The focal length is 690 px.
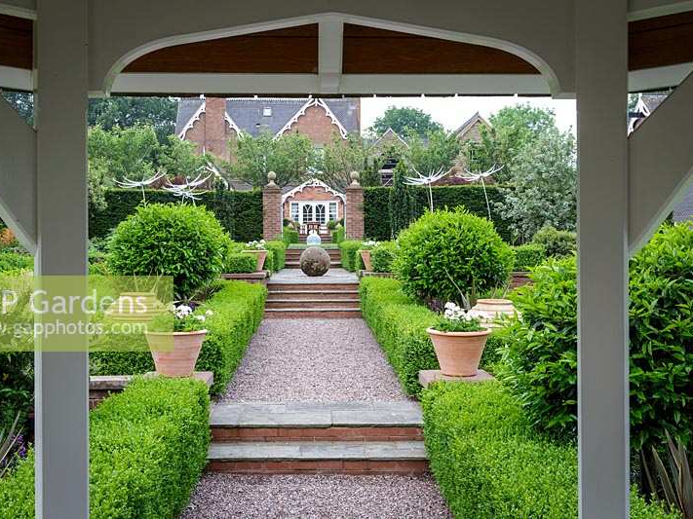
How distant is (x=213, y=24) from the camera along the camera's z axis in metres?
2.29

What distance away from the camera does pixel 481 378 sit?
7069 mm

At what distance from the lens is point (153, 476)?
3459mm

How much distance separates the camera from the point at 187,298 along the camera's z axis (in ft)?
33.4

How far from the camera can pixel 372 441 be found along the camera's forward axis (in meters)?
6.46

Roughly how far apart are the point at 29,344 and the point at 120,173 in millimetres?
25650

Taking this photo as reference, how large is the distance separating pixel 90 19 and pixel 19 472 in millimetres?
2136

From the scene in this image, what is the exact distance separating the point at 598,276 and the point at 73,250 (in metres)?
1.74

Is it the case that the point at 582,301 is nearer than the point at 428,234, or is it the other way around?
the point at 582,301

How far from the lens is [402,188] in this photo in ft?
75.1

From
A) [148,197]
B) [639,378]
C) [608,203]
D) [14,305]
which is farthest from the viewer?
[148,197]

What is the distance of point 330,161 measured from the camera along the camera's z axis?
3224 centimetres

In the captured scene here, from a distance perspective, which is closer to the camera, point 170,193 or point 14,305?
point 14,305

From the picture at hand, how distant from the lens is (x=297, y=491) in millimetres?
5570

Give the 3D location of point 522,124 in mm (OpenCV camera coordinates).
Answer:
(8936, -6867, 35157)

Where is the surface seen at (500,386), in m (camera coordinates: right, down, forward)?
(1.16, 0.95, 5.22)

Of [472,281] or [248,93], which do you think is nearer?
[248,93]

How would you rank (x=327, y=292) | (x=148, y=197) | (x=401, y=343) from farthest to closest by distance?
(x=148, y=197) > (x=327, y=292) > (x=401, y=343)

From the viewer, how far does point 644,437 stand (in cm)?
378

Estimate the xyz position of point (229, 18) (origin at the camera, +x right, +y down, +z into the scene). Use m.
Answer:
(-0.39, -0.81, 2.29)

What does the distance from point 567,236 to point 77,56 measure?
17.1 m

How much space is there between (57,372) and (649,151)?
2.05 metres

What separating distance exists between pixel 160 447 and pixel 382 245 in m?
12.3
